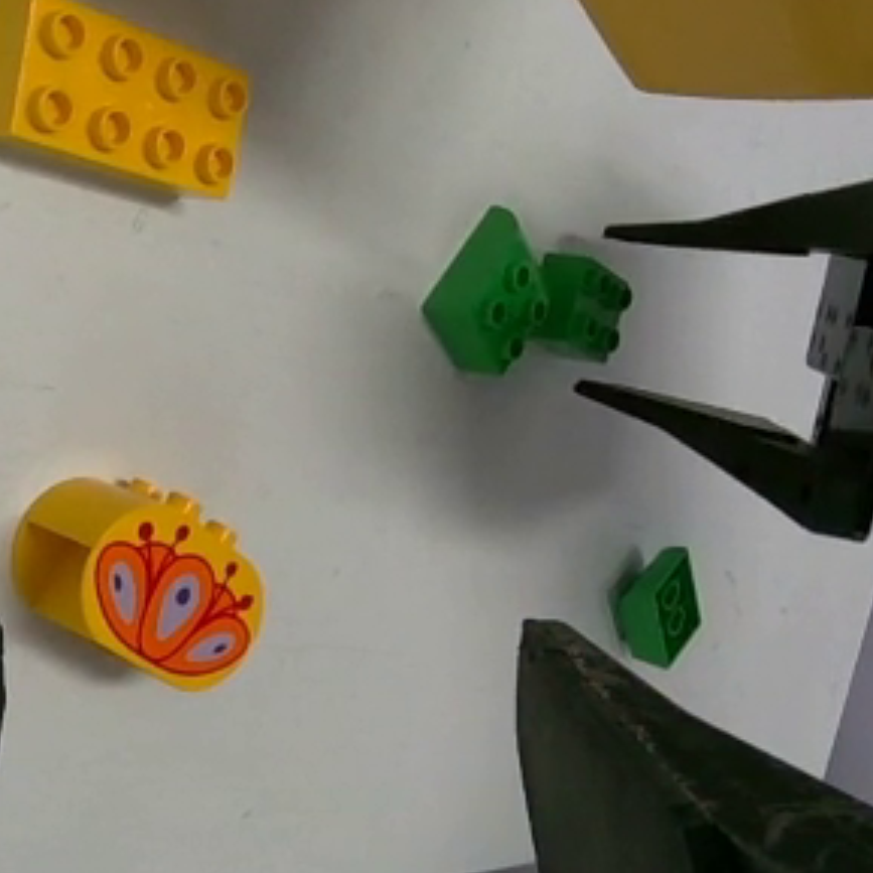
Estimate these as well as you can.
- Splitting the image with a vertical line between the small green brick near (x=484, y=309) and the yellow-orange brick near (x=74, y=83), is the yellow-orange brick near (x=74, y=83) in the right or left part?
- Left
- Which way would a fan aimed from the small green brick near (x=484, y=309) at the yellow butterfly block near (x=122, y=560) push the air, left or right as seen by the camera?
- Left
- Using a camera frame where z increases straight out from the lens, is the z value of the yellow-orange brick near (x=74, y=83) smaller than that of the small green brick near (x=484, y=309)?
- Yes
